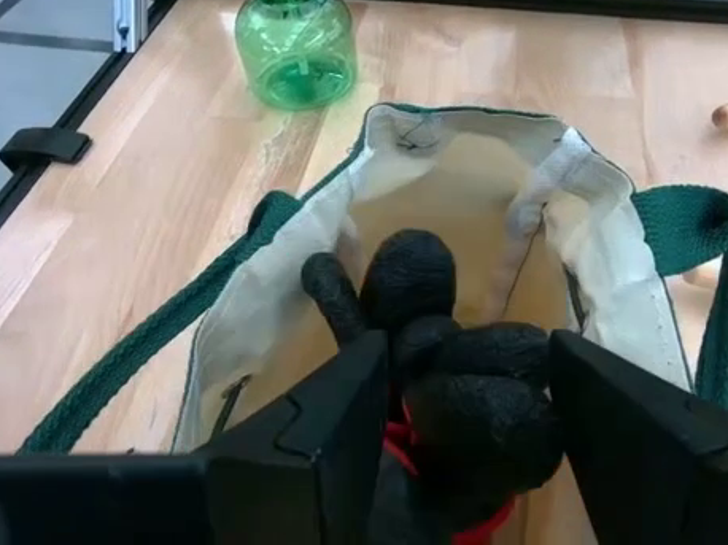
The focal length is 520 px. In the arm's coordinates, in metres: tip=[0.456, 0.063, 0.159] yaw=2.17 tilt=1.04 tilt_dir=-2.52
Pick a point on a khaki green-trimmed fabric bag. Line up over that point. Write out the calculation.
Khaki green-trimmed fabric bag: at (566, 242)
Where the gripper would land: (465, 351)
Error right in the picture ≈ 0.038 m
Error up in the picture ≈ 0.060 m
Picture right, in the arm's axes = (cos(yaw), sin(yaw)) = (cos(2.17), sin(2.17)) = (-0.564, 0.826)
Picture up, in the arm's axes = (-sin(yaw), cos(yaw)) = (-0.826, -0.564)
Move = error right · picture right + error up · picture up = 0.038 · (-0.564, 0.826) + 0.060 · (-0.826, -0.564) = (-0.071, -0.002) m
Goal = tip + move = (0.456, 0.063) + (-0.071, -0.002) = (0.385, 0.061) m
Length of the move = √((-0.071)² + (-0.002)²) = 0.071 m
Lined up to begin with (within 0.02 m)? 0.071 ≥ 0.02, so no
